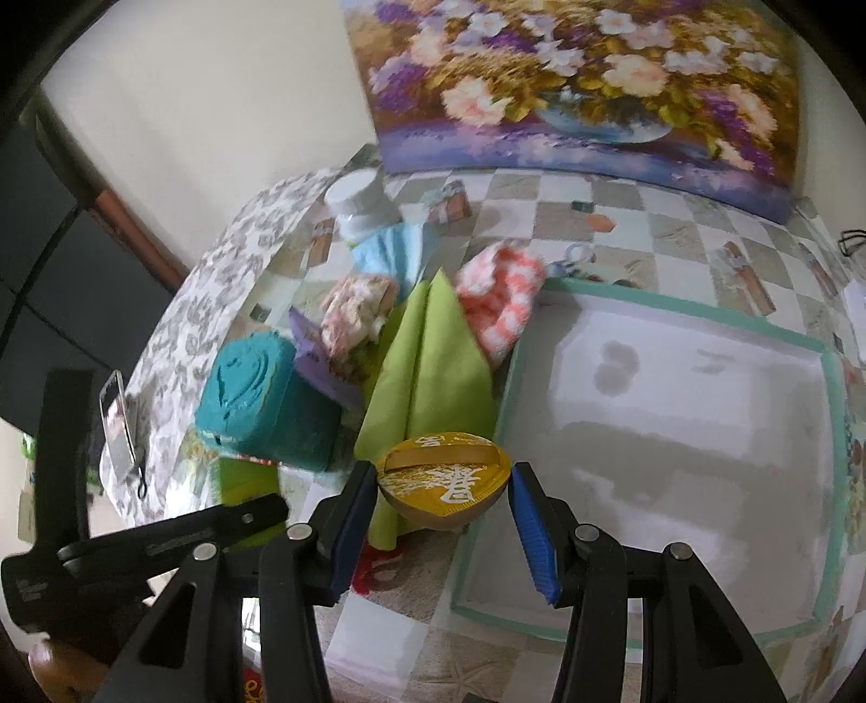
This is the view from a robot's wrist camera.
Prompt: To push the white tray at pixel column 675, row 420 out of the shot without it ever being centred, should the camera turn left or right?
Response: left

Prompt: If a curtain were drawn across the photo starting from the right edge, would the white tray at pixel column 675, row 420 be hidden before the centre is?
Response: yes

